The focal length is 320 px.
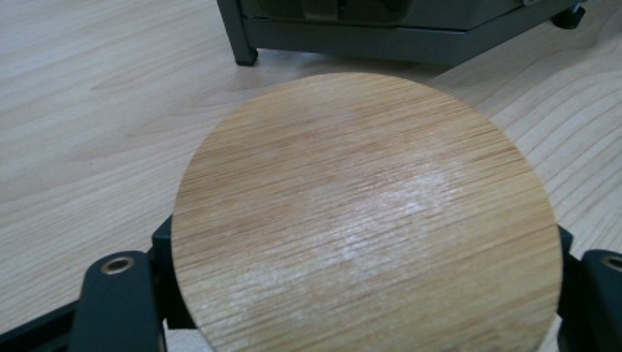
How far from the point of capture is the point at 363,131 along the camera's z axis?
64 millimetres

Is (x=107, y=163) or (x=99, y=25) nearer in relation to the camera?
(x=107, y=163)

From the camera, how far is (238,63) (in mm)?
198

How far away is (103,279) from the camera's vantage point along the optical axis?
6.3 centimetres

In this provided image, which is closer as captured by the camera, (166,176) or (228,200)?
(228,200)

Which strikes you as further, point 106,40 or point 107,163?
point 106,40

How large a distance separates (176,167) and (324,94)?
4.39 inches

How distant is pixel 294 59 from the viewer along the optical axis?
0.662 feet

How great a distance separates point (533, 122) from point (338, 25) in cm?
11.3

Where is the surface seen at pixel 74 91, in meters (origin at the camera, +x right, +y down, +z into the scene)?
(-0.144, -0.052, 0.192)

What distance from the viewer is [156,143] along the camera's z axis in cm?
16.5

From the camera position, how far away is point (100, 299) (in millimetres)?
57

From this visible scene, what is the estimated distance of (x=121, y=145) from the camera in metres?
0.17

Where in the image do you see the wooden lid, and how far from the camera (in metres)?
(363, 220), 0.054 metres

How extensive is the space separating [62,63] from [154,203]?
14.3cm

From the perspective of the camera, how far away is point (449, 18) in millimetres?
147

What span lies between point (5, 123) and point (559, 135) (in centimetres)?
30.2

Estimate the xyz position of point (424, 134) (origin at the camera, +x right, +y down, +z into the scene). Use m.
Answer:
(0.023, -0.008, 0.063)
